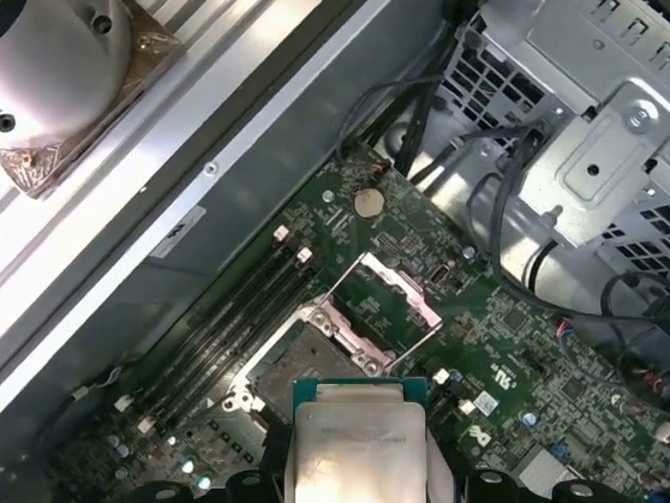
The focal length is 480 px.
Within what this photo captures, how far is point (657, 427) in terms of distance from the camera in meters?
0.305

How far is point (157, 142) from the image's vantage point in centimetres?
35.5

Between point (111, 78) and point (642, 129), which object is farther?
point (111, 78)

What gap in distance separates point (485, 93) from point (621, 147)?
86 millimetres

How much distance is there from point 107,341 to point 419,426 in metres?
0.178

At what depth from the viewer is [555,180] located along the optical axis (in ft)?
0.781

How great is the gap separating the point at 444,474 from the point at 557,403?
0.722ft

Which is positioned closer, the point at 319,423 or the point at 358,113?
the point at 319,423

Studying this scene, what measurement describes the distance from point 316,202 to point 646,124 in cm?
19.1

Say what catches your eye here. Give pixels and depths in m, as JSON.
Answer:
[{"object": "cpu cover", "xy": [416, 300], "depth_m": 0.312}]

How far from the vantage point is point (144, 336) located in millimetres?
305

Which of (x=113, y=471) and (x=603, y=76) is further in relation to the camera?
(x=113, y=471)

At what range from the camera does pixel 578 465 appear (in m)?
0.303

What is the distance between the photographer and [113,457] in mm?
309

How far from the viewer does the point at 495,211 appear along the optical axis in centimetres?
26.1

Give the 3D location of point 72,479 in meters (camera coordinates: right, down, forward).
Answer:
(-0.172, 0.149, 0.305)

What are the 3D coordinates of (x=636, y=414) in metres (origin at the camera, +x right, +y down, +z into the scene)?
(0.196, 0.106, 0.305)

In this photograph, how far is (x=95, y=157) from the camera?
35.2 centimetres
